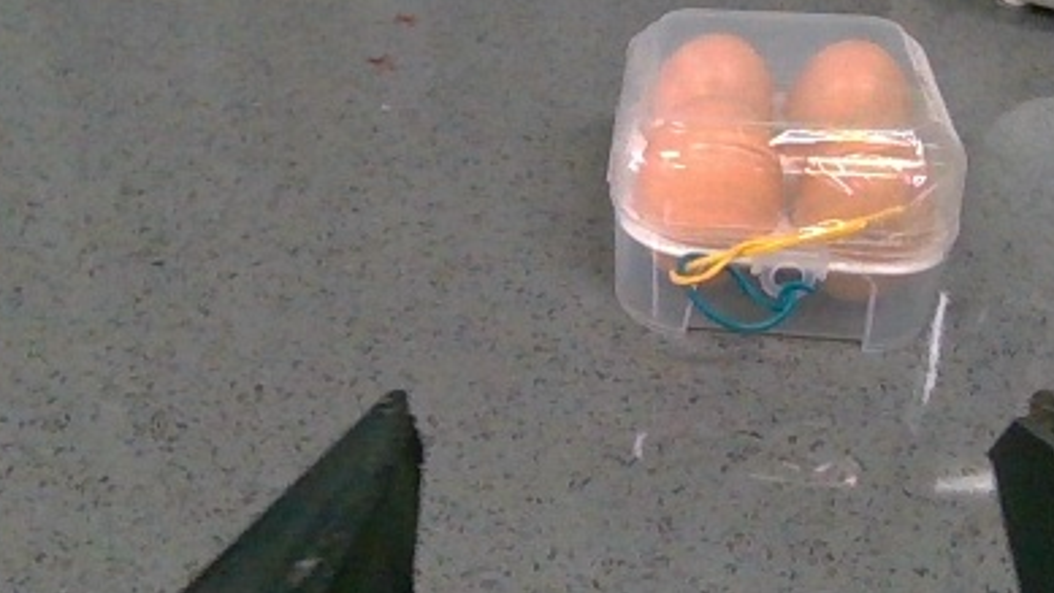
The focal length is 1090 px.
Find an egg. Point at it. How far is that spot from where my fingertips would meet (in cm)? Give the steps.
Where the fingertips would meet: at (703, 430), depth ≈ 10.2 cm
Egg: at (708, 174), depth ≈ 29.2 cm
Forward = object depth − fingertip depth = 29.2 − 10.2 = 19.0 cm
Right of the fingertips ≈ 1.8 cm
Down from the fingertips ≈ -2.9 cm
Distance = √(forward² + right² + down²) = √(19.0² + 1.8² + (-2.9)²) = 19.3 cm
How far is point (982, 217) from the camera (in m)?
0.378
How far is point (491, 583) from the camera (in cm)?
23.7
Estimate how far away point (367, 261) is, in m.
0.336
